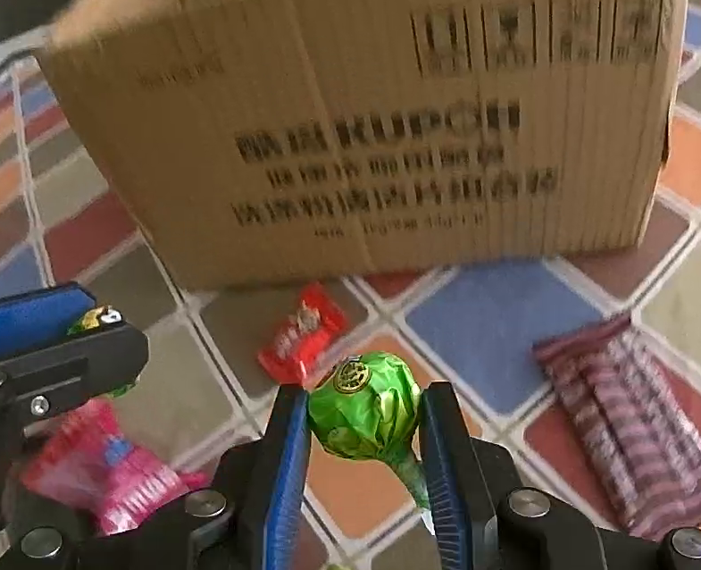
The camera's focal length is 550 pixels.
Give the depth of point (383, 242) relative to the camera. 9.4 inches
Between point (58, 540) and point (278, 568), how far is it? 1.3 inches
I'm trying to tell which is farther from the camera, point (463, 8) or point (58, 540). Point (463, 8)
If you stretched a string from point (463, 8) straight to point (514, 199), how long would it be? 3.4 inches
What distance is point (514, 199) from the camera at? 8.3 inches
What's the z-distance of point (383, 206) from the camera? 8.6 inches
Depth check: which is nearer the camera, point (37, 31) or point (278, 568)? Point (278, 568)
